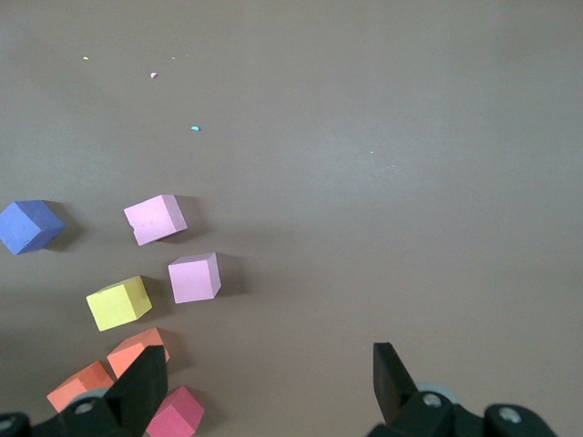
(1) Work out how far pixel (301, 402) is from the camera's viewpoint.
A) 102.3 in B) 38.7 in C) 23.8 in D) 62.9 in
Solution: C
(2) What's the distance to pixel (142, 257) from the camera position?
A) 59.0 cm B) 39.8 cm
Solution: A
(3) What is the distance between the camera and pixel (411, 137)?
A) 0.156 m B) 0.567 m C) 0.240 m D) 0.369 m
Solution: B
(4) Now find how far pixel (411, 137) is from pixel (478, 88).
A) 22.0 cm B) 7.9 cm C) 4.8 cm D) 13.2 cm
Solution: D
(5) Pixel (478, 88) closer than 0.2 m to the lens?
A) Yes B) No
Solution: B
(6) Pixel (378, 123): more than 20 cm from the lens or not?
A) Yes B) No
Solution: A
